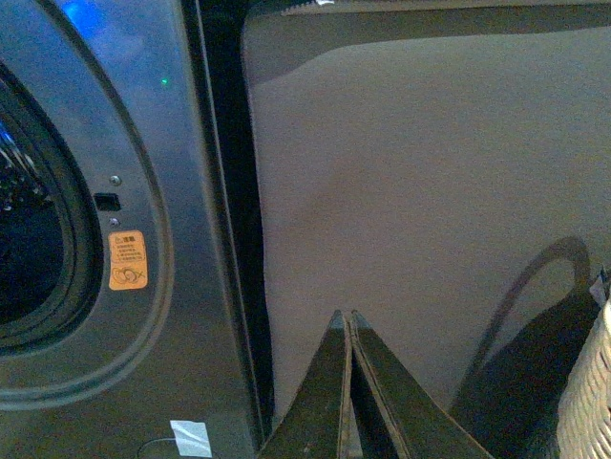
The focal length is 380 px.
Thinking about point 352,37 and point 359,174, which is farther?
point 359,174

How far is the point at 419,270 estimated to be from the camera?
334mm

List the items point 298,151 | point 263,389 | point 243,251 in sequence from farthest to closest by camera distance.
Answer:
point 263,389
point 243,251
point 298,151

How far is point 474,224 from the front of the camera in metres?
0.308

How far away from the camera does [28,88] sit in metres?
0.265

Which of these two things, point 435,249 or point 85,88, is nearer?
point 85,88

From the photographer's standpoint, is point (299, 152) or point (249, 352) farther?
point (249, 352)

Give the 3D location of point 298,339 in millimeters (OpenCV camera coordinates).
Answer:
(-8, 112, 402)

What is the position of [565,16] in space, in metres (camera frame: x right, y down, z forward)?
(0.163, -0.136, 0.236)

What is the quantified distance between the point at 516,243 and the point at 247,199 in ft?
0.760

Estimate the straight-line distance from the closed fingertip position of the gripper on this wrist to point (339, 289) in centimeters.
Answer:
25.8

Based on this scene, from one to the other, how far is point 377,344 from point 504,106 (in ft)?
0.799

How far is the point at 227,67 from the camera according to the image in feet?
0.920

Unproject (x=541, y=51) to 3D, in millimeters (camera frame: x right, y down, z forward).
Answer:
(153, -119, 244)

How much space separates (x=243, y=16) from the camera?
0.264 meters

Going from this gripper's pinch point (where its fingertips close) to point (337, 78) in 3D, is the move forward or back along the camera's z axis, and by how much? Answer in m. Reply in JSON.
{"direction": "forward", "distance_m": 0.160}

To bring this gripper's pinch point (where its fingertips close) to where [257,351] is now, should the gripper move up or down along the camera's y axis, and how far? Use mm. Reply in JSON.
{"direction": "down", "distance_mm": 106}

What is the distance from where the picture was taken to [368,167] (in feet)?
0.951

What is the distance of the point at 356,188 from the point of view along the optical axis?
30.0 cm

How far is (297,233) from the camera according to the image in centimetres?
33.0

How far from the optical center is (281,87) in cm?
26.8

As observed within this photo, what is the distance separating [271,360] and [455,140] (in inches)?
12.29

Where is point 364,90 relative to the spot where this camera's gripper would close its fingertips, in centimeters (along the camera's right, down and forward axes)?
(3.2, -12.2, 16.2)

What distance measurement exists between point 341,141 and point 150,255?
7.55 inches

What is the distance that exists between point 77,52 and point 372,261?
26.7cm

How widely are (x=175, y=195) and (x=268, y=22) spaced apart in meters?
0.144

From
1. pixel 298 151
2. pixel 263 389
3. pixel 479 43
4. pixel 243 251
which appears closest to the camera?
pixel 479 43
